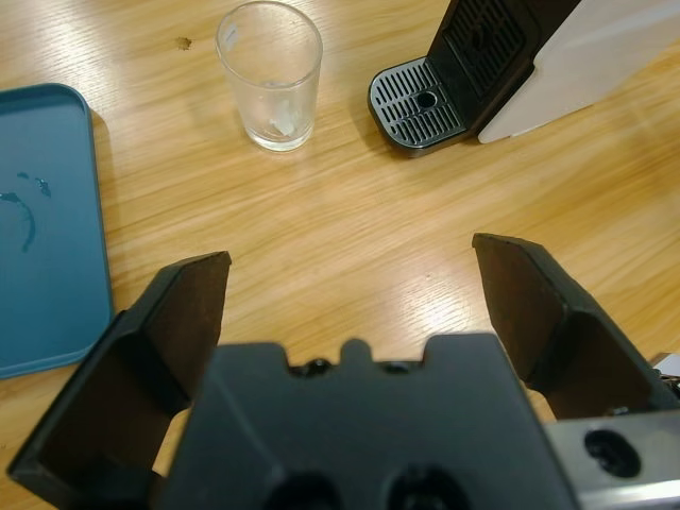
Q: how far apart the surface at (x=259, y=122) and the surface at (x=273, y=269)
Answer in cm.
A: approx 11.9 centimeters
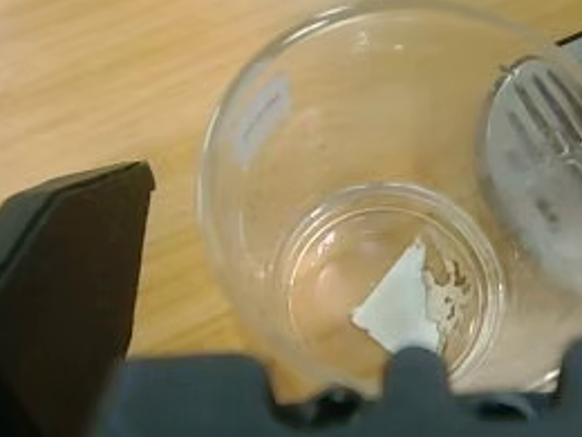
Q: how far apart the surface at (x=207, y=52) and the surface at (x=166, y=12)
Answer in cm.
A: approx 2.0 centimeters
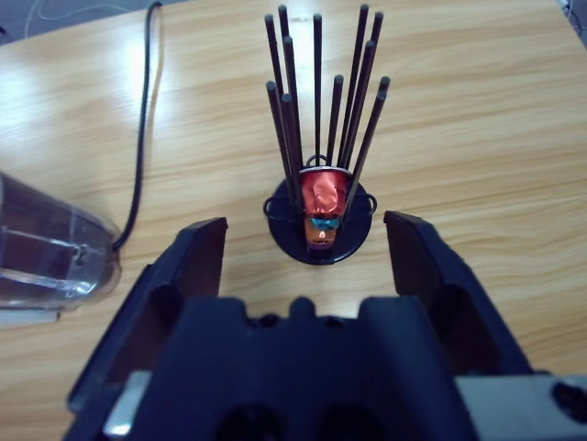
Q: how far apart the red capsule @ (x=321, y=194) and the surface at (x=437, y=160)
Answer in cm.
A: approx 21.5 centimeters
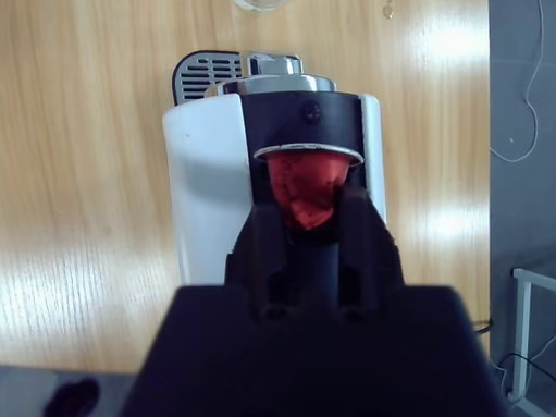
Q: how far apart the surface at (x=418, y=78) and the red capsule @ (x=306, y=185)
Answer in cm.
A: approx 35.6 centimeters
